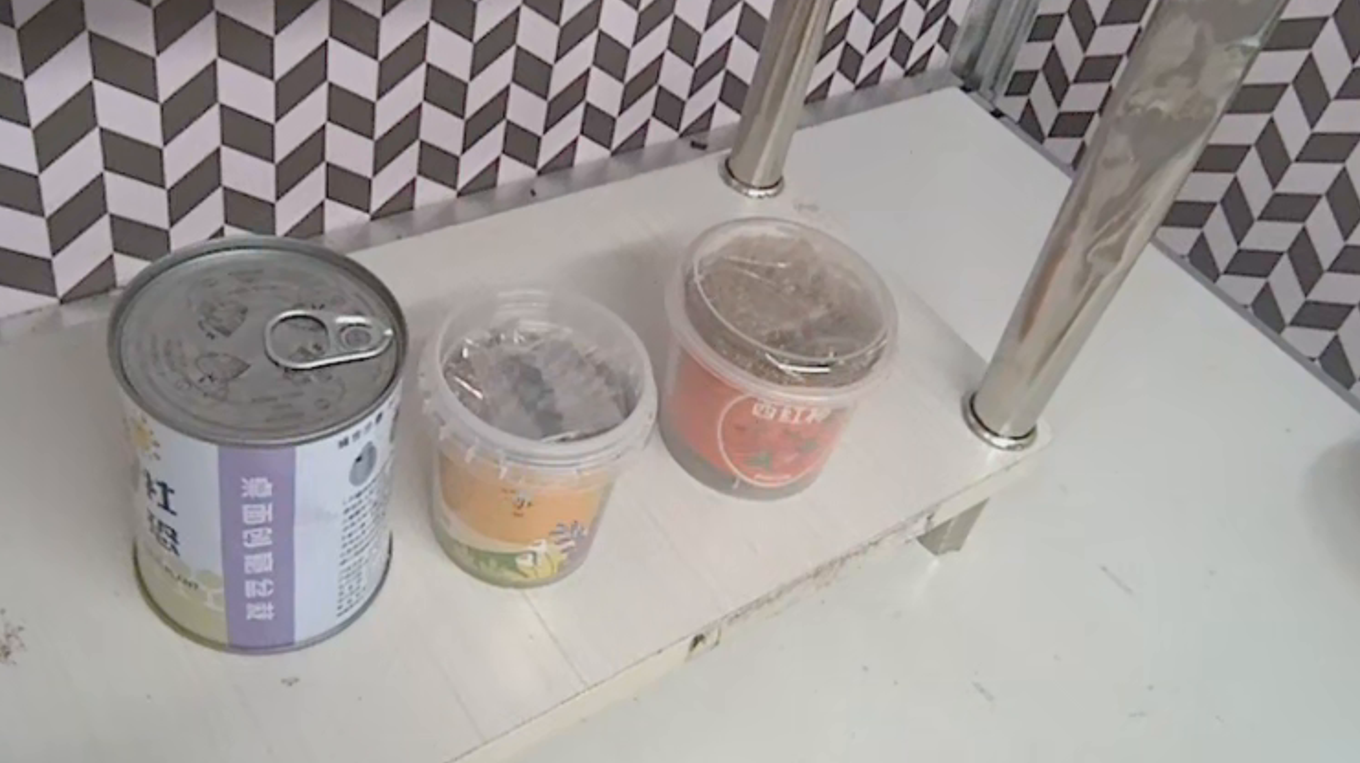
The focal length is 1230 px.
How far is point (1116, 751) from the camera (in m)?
0.475
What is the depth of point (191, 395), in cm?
30.3
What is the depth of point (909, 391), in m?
0.491
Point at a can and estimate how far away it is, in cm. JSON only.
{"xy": [259, 340], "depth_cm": 32.1}
